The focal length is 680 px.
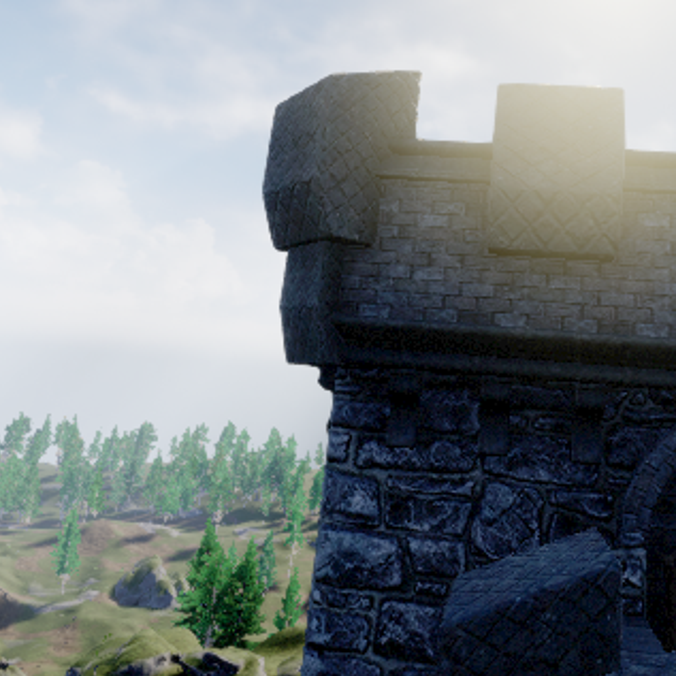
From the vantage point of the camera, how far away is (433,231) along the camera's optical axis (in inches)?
293

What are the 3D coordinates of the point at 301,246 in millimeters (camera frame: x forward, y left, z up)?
(7997, 380, 1091)

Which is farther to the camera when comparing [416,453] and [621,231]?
[416,453]

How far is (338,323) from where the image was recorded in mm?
7575

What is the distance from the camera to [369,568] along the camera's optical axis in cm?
781

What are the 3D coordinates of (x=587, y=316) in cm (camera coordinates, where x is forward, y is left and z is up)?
(695, -265, 23)

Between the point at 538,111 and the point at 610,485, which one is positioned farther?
the point at 610,485

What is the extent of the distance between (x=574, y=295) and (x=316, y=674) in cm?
482

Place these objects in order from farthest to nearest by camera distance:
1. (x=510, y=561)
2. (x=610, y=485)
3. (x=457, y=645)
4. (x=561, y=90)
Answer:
(x=610, y=485)
(x=561, y=90)
(x=510, y=561)
(x=457, y=645)

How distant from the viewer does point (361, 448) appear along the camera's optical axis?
26.0 feet

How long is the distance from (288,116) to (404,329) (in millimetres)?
2918

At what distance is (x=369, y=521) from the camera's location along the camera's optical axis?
7.85 metres

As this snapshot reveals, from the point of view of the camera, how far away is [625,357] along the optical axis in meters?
6.89

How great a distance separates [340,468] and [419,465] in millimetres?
895

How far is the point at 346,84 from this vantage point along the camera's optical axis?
7.38 metres

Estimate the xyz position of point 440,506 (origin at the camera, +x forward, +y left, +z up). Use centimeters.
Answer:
(767, -116, -178)

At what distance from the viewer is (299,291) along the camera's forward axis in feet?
25.9

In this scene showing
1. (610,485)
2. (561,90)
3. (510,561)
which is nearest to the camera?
(510,561)

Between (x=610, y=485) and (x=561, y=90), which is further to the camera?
(x=610, y=485)

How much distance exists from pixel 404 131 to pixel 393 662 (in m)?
5.74

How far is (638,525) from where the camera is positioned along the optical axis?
708cm

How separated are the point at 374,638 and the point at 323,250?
4.11m

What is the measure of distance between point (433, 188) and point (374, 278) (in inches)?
47.6
